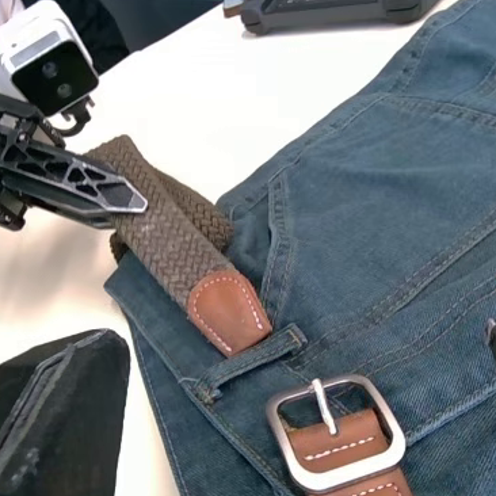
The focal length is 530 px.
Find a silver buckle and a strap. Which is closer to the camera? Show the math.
Silver buckle: pixel (312, 481), depth ≈ 17.0 cm
Strap: pixel (164, 237), depth ≈ 25.7 cm
Depths: 17.0 < 25.7
Closer: silver buckle
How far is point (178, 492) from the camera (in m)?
0.208
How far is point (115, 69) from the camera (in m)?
0.638
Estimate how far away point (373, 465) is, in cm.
17.0
